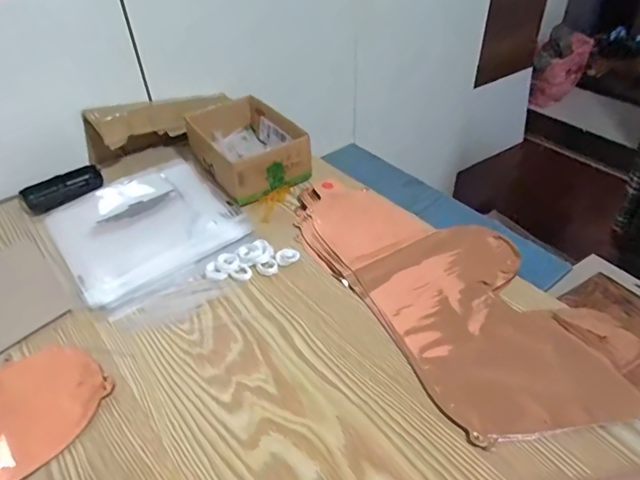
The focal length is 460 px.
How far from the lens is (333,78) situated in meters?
1.460

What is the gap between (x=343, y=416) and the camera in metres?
0.417

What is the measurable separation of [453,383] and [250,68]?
1.416 m

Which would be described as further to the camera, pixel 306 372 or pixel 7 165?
pixel 7 165

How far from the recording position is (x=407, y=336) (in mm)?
475

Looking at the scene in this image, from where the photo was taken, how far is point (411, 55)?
50.08 inches

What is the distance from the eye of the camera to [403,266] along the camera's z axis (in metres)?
0.544

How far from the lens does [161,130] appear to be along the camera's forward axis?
2.477ft

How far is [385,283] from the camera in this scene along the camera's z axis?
530 mm

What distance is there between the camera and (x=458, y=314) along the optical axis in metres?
0.496

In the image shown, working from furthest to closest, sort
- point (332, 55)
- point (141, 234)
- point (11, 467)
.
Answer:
point (332, 55) → point (141, 234) → point (11, 467)

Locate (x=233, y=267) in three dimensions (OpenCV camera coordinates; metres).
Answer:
(-0.104, 0.033, 0.557)

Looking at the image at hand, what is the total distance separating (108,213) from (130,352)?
0.253 metres

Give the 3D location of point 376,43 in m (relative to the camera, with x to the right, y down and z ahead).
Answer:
(0.157, -0.545, 1.289)

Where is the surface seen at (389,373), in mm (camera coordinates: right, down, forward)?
(67, 128, 450)

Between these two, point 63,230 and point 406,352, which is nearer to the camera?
point 406,352

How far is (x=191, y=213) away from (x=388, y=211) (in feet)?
0.879

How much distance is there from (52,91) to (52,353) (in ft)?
1.343

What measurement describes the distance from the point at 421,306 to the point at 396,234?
11.8 cm

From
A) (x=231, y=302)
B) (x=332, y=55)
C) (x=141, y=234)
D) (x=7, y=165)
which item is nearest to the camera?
(x=231, y=302)

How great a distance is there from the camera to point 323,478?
0.379m

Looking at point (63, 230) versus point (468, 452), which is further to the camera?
point (63, 230)

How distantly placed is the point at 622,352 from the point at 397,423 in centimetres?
23.8
